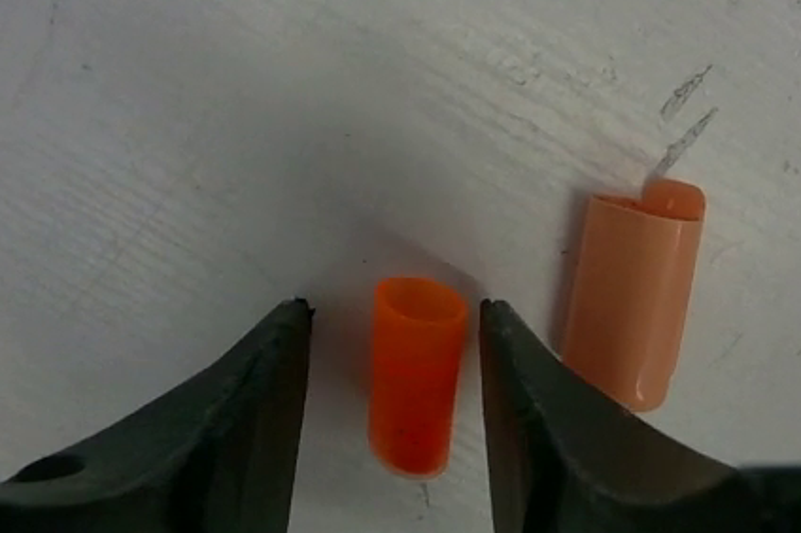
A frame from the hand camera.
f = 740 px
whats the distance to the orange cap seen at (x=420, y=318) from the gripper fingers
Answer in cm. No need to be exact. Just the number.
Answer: 1
